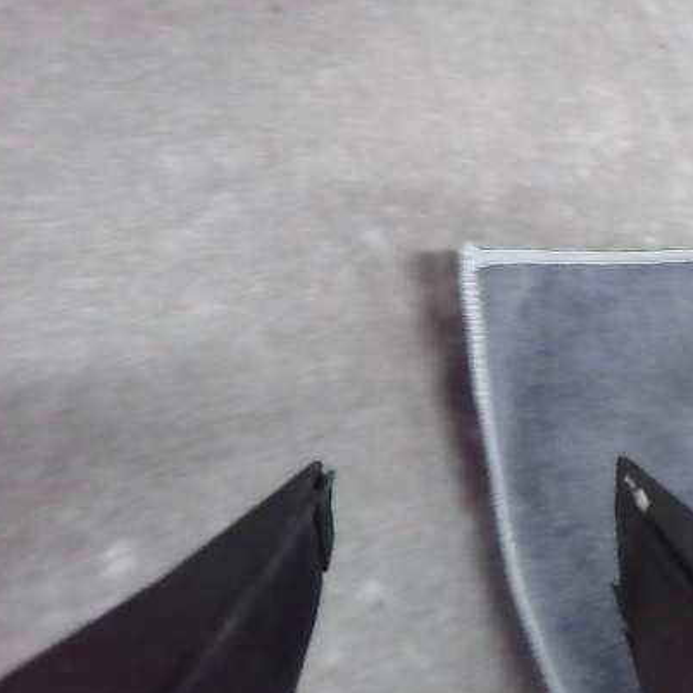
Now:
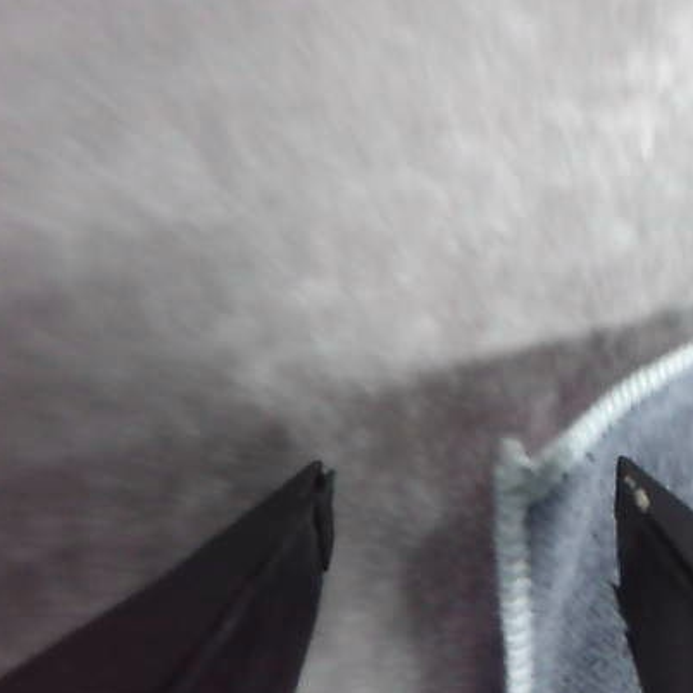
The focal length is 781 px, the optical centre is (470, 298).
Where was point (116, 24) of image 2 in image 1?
[318, 113]
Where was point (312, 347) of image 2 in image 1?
[392, 230]
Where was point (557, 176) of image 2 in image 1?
[523, 180]
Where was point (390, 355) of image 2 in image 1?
[428, 240]
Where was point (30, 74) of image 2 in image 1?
[289, 127]
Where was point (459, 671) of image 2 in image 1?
[461, 374]
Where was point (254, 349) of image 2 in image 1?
[367, 226]
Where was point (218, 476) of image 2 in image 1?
[351, 267]
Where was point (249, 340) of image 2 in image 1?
[365, 223]
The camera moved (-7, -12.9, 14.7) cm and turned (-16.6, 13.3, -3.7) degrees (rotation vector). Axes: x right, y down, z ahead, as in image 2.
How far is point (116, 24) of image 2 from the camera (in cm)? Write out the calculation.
In image 1: (318, 113)
Lens distortion: small
Without the rotation = (318, 113) rotated by (16.6, -13.3, 3.7) degrees = (105, -199)
Disparity in y = -199 - 24 = -223 px
Pixels from centre = -199 - 298 = -497 px
Depth = (focal length × move down - pixels from centre × move ahead) / disparity = (781 × (-12.9) - (-497) × 14.7) / (-223) = (-10074.9 - (-7305.9)) / (-223) = -2769 / (-223) = 12.4 cm
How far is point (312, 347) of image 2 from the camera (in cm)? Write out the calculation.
In image 1: (392, 230)
Lens distortion: small
Without the rotation = (392, 230) rotated by (16.6, -13.3, 3.7) degrees = (200, -35)
Disparity in y = -35 - 347 = -382 px
Pixels from centre = -35 - 298 = -333 px
Depth = (focal length × move down - pixels from centre × move ahead) / disparity = (781 × (-12.9) - (-333) × 14.7) / (-382) = (-10074.9 - (-4895.1)) / (-382) = -5179.8 / (-382) = 13.6 cm
